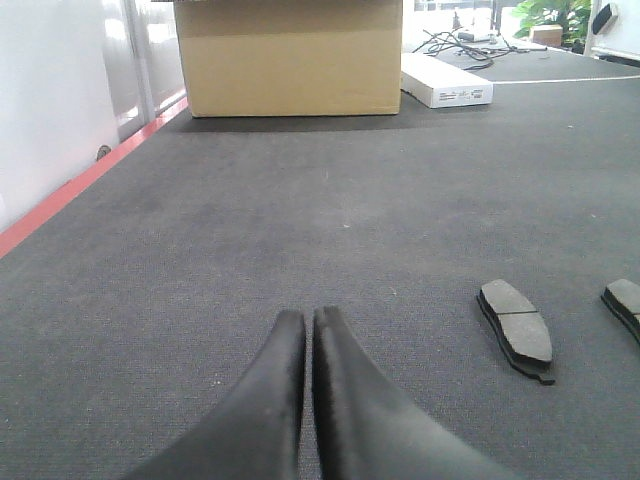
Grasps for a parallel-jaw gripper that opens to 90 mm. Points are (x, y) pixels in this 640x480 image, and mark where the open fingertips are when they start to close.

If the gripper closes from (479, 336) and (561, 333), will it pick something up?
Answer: Yes

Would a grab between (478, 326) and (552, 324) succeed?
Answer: Yes

